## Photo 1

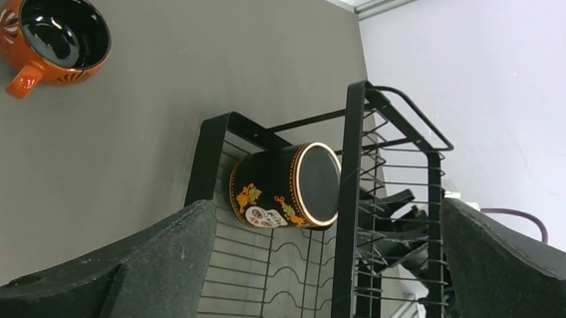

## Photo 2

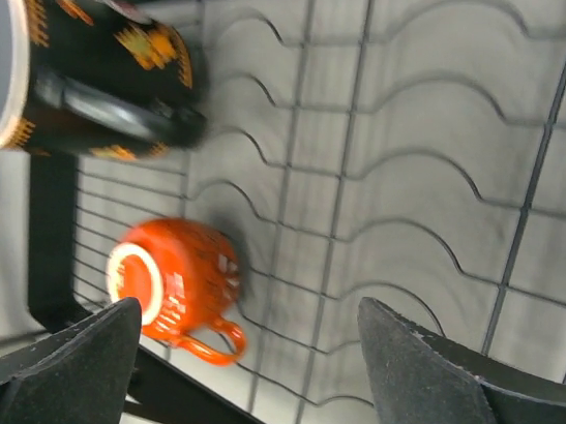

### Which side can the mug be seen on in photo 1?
Left

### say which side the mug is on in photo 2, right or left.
Left

